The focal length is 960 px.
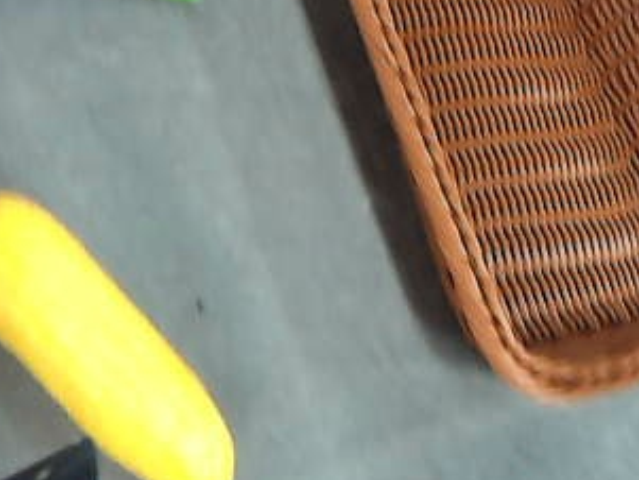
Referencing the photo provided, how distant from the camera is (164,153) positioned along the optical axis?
425mm

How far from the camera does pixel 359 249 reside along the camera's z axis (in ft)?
1.43

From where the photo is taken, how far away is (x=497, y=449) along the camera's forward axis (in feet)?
1.37

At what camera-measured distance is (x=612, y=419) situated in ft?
1.46

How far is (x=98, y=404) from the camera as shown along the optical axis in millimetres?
339

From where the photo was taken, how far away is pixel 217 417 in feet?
1.16

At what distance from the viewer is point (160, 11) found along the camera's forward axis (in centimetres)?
45.6

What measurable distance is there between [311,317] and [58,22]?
6.63 inches

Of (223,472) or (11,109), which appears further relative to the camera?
(11,109)

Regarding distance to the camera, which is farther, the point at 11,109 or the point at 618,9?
the point at 618,9

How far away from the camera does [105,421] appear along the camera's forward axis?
34.0 cm

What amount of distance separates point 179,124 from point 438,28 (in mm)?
153

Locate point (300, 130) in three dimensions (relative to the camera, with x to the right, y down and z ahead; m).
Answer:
(-0.009, -0.051, 0.454)

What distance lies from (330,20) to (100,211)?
0.16 m

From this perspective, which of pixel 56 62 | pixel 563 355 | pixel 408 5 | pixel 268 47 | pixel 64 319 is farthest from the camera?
pixel 408 5

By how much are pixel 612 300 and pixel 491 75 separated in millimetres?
134

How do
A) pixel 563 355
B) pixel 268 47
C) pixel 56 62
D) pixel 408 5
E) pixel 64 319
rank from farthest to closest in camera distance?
1. pixel 408 5
2. pixel 268 47
3. pixel 56 62
4. pixel 563 355
5. pixel 64 319

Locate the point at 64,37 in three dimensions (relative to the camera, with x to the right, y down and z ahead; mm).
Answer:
(-108, -87, 434)

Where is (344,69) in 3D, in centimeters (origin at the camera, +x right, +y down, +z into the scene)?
(1.3, -8.4, 47.8)

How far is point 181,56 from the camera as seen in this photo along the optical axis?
1.476ft

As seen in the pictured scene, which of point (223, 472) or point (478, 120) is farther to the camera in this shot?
point (478, 120)

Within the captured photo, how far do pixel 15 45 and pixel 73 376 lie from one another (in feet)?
0.52

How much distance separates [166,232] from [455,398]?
0.471 ft
